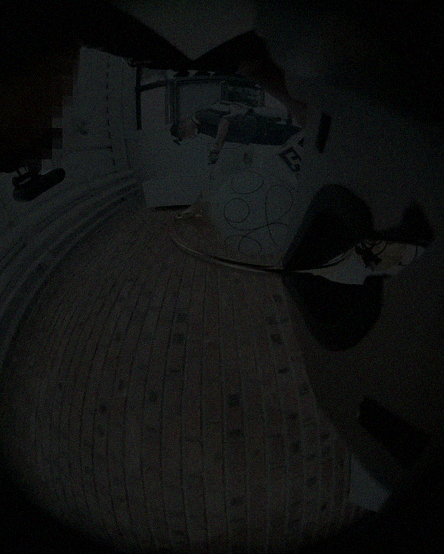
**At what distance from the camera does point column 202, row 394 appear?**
30.7 cm.

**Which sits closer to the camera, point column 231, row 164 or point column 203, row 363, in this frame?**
Point column 203, row 363.

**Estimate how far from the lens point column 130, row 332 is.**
41.4 cm.

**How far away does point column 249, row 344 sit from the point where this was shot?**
41.9 cm.

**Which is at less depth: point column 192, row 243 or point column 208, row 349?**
Point column 208, row 349.

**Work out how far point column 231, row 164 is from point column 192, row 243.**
174.3 cm.

